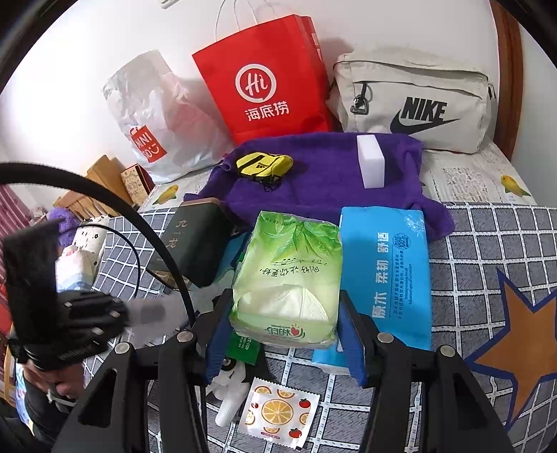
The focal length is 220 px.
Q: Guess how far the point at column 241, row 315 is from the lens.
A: 10.0 centimeters
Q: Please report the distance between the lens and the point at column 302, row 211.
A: 26.5 centimeters
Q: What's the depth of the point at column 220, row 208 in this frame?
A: 29.7 centimeters
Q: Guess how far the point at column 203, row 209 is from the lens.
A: 28.7 centimeters
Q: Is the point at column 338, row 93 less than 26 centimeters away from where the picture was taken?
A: no
